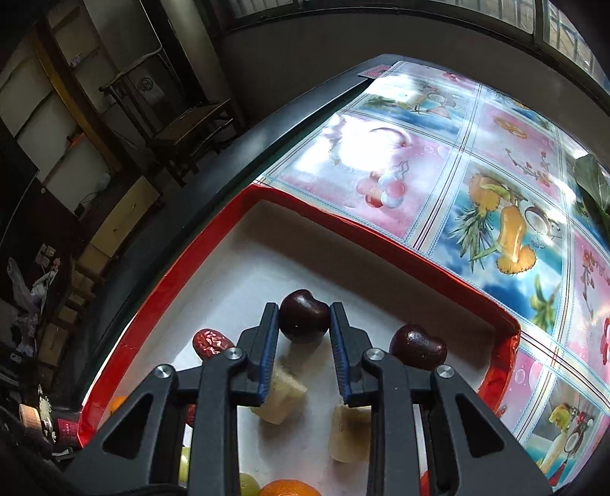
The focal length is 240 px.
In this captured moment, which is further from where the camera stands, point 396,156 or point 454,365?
point 396,156

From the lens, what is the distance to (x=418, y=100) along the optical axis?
0.763 feet

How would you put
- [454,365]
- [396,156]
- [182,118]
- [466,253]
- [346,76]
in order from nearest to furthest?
[454,365]
[466,253]
[396,156]
[346,76]
[182,118]

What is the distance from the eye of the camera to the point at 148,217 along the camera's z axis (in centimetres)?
135.1

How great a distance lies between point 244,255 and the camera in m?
0.167

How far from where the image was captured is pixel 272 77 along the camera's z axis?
1.205 meters

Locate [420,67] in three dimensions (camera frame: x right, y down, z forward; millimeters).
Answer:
(201, -313, 268)

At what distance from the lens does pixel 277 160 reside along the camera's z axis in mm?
226

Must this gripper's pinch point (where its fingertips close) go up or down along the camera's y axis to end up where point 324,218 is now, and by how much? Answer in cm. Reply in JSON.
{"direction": "up", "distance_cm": 5.7}

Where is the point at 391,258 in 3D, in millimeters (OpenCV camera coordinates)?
(50, 4, 125)

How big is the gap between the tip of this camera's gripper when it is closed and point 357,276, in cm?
4.0

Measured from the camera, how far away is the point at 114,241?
46.86 inches

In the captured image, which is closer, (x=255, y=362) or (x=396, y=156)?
(x=255, y=362)

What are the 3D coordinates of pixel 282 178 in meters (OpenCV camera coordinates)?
(-0.018, -0.066, 0.205)

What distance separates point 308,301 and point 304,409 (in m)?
0.064

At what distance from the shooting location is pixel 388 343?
0.119m

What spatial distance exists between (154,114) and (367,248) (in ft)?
4.970

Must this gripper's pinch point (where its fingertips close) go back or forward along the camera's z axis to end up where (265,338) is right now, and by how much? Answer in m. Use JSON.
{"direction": "back", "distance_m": 0.039}

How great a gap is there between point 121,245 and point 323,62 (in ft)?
5.517

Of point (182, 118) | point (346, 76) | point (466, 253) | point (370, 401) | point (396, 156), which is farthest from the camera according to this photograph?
point (182, 118)

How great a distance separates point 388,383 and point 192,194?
8.98 inches

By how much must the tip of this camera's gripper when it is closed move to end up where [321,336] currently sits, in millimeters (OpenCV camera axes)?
(9, 7, -14)

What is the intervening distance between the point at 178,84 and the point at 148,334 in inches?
61.77

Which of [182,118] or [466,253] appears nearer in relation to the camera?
[466,253]

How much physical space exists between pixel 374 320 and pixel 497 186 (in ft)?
0.562

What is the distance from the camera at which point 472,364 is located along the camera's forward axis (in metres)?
0.098

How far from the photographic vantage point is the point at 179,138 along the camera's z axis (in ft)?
3.039
